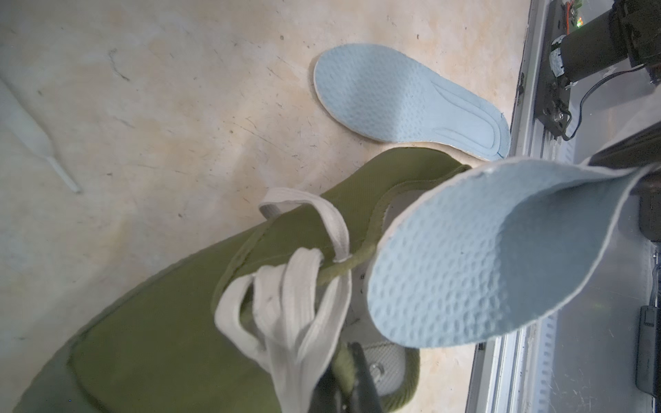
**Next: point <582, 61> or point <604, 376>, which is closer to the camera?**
Point <582, 61>, by the look of it.

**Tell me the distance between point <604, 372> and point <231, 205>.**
~56.5 cm

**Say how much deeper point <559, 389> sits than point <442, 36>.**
It's 4.9 cm farther away.

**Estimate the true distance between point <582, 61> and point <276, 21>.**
37.9 cm or so.

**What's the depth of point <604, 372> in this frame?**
Approximately 35.0 cm.

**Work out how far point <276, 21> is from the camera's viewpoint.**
That's 16.8 cm.

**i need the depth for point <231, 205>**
14.9 cm from the camera.

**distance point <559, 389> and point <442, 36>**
They're about 42.6 cm apart.

